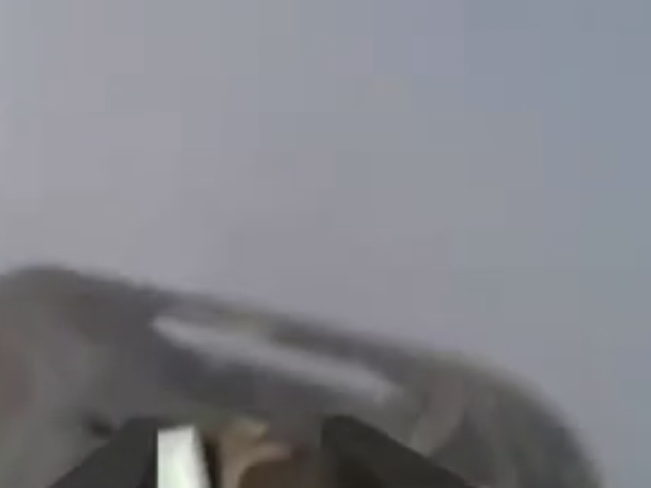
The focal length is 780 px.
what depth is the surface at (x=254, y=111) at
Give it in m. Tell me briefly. I'd estimate 0.271 m.
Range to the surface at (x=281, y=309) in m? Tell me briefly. Looks like 0.235 m.
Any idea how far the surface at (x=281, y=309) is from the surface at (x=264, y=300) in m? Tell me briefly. It comes to 0.007 m.
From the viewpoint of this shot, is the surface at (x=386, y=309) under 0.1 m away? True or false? False
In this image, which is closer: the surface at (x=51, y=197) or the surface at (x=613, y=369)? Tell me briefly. The surface at (x=613, y=369) is in front.
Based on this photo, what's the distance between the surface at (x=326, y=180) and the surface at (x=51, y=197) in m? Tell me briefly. Estimated: 0.103 m.
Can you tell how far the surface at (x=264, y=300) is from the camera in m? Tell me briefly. Roughly 0.238 m.
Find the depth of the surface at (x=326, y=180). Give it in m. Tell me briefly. It's 0.252 m away.
